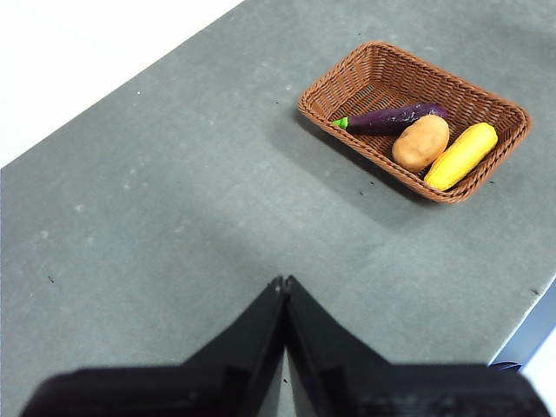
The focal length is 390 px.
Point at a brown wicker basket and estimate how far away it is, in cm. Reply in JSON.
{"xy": [373, 75], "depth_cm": 69.4}
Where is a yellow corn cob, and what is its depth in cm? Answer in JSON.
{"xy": [461, 156], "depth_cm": 52.9}
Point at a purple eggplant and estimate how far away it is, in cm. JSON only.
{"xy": [396, 117], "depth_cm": 58.9}
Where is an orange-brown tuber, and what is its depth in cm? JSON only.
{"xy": [420, 142], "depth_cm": 54.4}
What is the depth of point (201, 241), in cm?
58.5
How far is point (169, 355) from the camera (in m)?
0.505
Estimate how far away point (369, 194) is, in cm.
58.0
